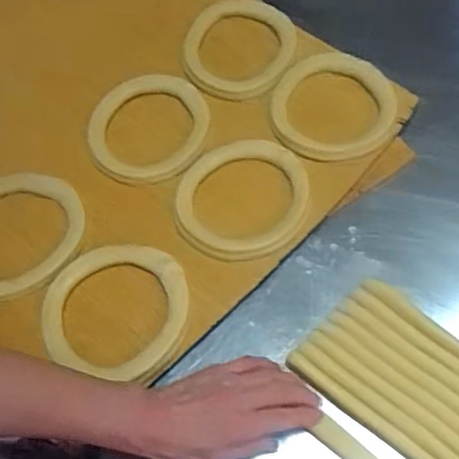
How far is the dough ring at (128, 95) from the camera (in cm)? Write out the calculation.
Edges: (86, 128), (208, 128)
True size ≈ 14.4 cm
Apparent size = 208 − 86 = 122 px
Focal length ≈ 610 px
Distance = focal length × true size / apparent size = 610 × 14.4 / 122 = 72.0 cm
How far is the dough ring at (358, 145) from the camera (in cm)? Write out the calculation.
Edges: (270, 106), (398, 106)
True size ≈ 14.9 cm
Apparent size = 398 − 270 = 128 px
Distance = focal length × true size / apparent size = 610 × 14.9 / 128 = 71.0 cm
